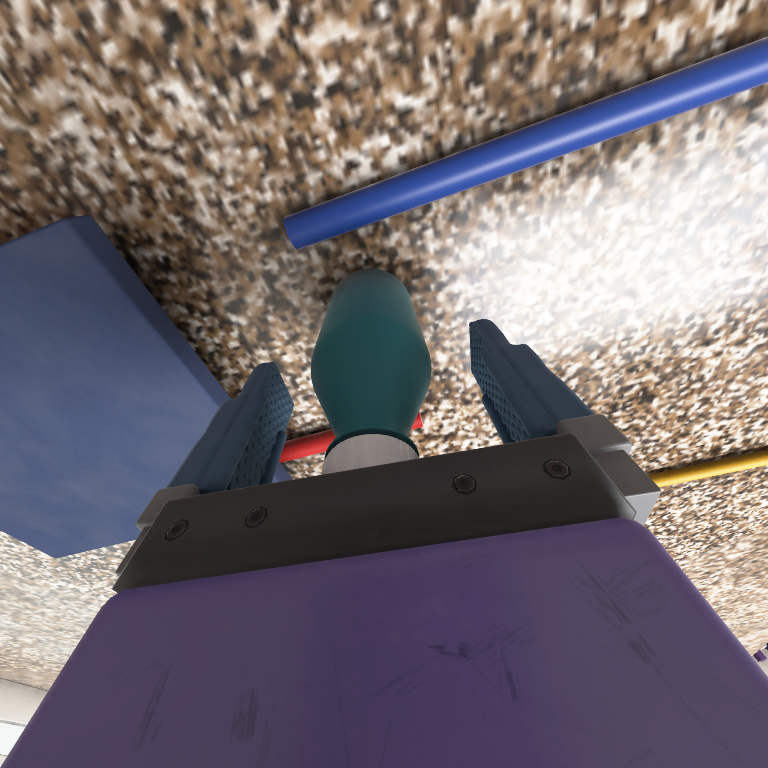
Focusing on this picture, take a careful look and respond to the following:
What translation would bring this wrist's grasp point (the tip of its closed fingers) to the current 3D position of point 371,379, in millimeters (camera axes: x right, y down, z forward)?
(0, 8, -48)

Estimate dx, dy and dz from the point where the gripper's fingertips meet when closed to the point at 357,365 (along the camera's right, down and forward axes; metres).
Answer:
(-0.005, 0.002, -0.043)

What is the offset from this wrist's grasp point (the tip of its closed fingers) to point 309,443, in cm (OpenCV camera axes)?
(-6.0, 6.1, 11.0)

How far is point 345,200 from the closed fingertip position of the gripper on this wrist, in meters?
0.092

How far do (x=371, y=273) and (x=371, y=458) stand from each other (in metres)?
0.136

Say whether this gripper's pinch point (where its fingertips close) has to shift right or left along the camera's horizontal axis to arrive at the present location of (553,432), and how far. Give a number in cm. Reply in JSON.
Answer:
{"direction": "right", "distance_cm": 4.9}

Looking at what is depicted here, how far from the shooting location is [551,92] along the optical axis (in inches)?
6.08

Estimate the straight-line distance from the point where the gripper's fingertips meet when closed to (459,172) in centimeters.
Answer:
10.9

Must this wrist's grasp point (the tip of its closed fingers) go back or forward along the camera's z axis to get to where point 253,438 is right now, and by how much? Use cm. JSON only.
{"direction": "back", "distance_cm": 3.7}

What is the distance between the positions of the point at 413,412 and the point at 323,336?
51mm

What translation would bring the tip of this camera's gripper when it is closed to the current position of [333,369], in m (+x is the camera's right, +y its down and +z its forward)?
(-0.015, 0.004, -0.039)

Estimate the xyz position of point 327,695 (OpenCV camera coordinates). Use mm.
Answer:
(-7, 39, 38)

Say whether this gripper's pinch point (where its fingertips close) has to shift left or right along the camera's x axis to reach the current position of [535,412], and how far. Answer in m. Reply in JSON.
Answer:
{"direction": "right", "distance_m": 0.047}

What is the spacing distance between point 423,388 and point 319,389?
42 millimetres

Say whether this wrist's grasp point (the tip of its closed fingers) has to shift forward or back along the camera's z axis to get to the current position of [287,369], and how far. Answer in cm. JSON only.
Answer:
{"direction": "forward", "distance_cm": 8.5}

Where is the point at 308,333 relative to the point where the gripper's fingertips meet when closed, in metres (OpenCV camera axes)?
(-0.051, -0.028, 0.069)

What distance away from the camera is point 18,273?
0.509 feet

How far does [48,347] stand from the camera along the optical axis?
17.9cm

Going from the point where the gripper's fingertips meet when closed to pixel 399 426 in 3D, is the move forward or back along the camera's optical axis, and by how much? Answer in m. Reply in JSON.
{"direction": "back", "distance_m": 0.055}

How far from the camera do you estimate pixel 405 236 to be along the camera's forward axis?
18.9cm
